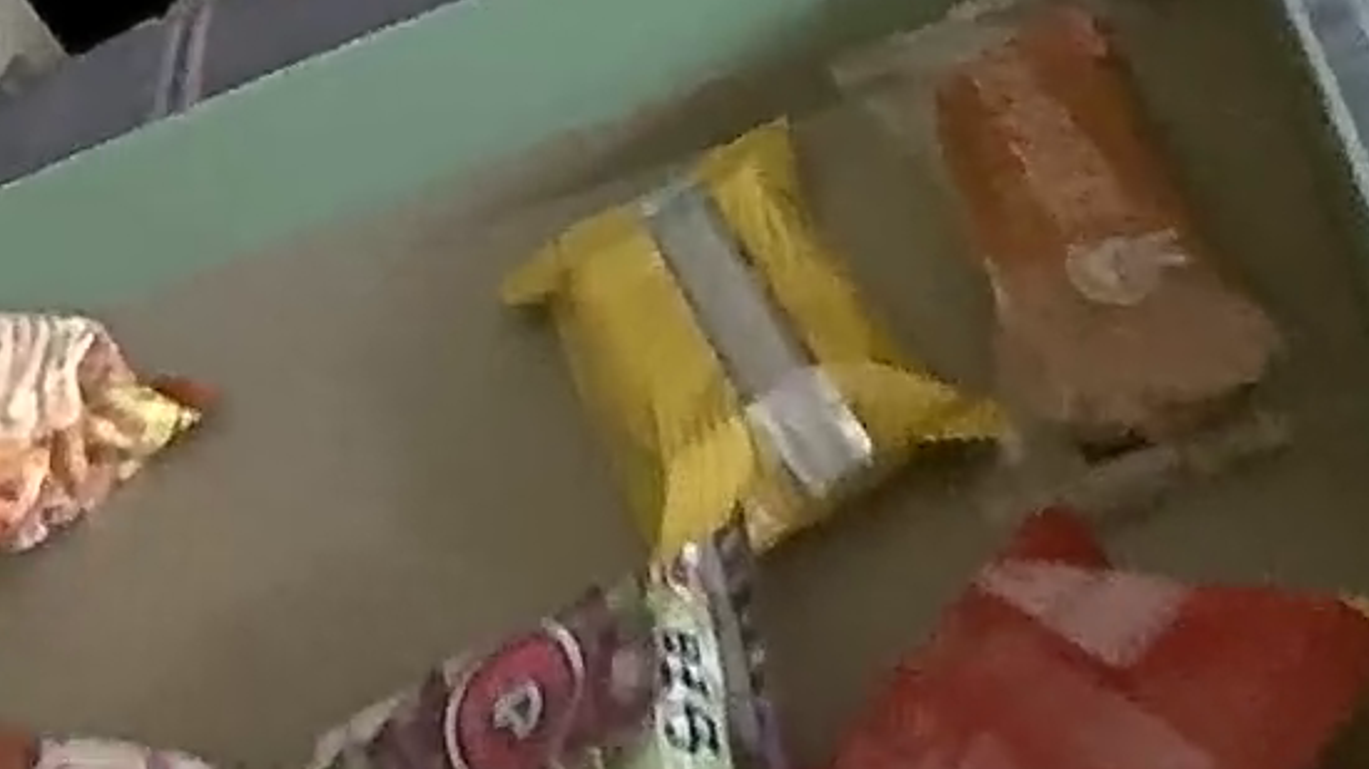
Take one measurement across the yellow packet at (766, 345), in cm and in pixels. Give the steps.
True size ≈ 5.4 cm
Endpoints: (605, 439), (859, 291)
Size in pixels = √((859 − 605)² + (439 − 291)²) = 294 px
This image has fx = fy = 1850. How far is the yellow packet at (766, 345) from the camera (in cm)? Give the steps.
Depth = focal length × true size / size in pixels = 1850 × 5.4 / 294 = 34.0 cm
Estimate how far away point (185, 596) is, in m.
0.379
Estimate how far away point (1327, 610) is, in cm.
24.8
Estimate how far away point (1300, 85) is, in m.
0.295
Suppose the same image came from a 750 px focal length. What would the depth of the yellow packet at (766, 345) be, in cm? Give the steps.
Depth = focal length × true size / size in pixels = 750 × 5.4 / 294 = 13.8 cm
